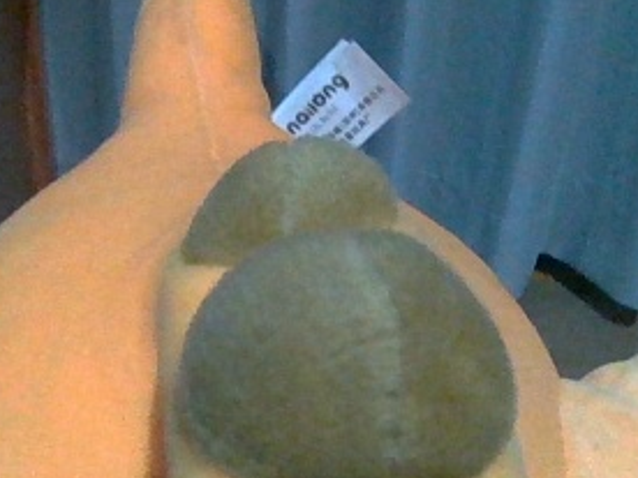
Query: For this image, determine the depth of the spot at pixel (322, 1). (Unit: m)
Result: 0.817m
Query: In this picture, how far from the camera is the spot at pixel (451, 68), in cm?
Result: 84.3cm
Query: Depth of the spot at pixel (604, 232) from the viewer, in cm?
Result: 95.3cm
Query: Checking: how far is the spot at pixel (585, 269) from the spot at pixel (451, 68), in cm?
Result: 27.3cm
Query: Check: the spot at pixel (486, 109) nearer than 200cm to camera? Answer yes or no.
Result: yes
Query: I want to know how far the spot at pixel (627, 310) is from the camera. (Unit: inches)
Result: 40.1in
